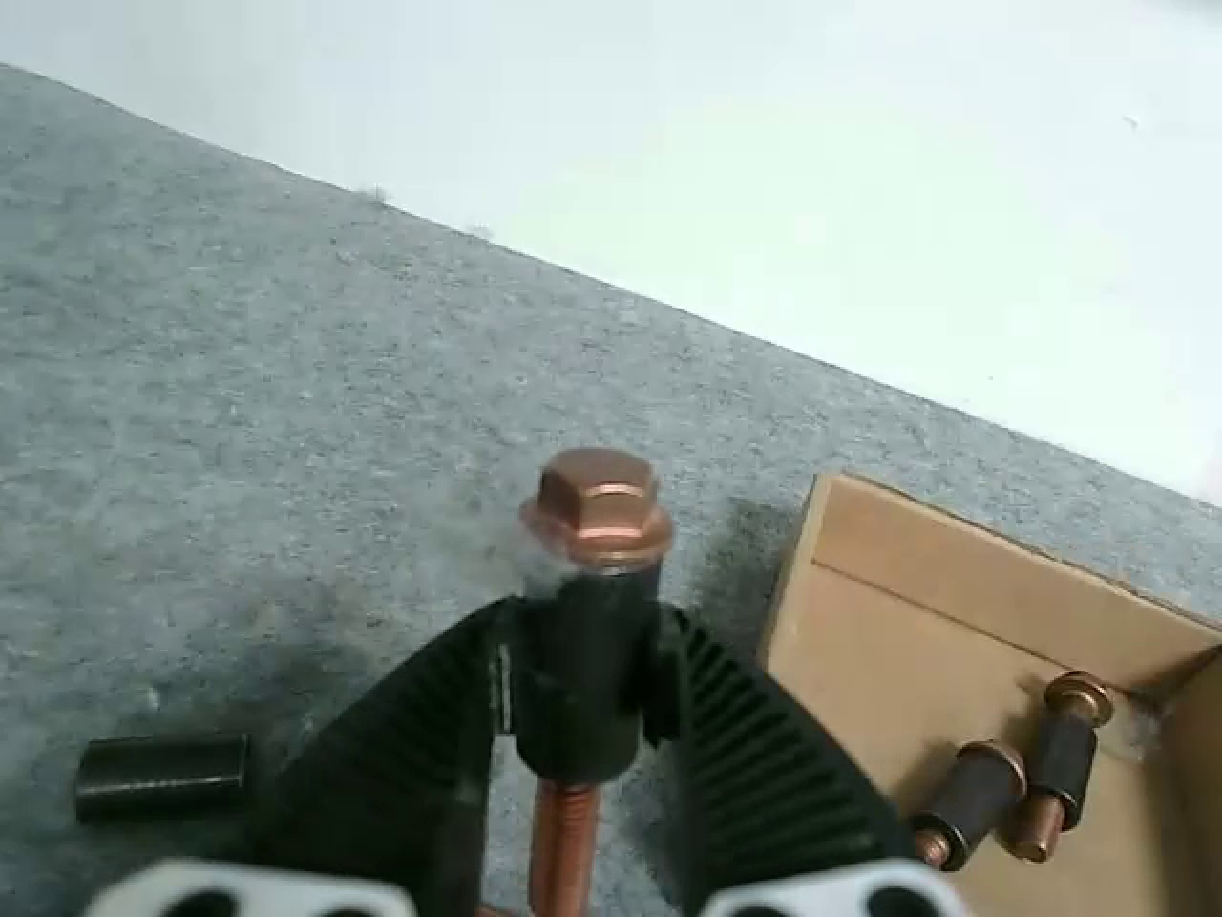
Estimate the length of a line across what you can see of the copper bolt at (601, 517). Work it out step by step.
Real size ≈ 1.8 cm
Endpoints: (574, 565), (636, 457)
Apparent size = sqrt((636 - 574)^2 + (565 - 457)^2) = 125 px
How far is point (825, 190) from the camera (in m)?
0.411
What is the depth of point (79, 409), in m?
0.285
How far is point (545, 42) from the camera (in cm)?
40.6
